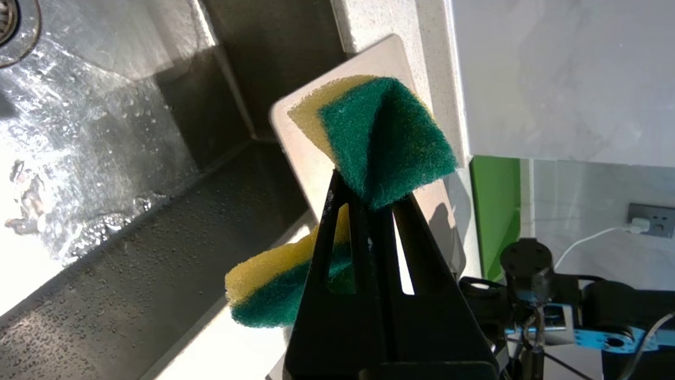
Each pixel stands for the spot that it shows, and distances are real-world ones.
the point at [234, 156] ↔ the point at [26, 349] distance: 32.2 cm
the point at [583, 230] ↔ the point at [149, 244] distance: 102.4 cm
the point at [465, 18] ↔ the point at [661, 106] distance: 25.9 cm
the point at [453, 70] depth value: 57.0 cm
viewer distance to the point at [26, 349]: 35.1 cm
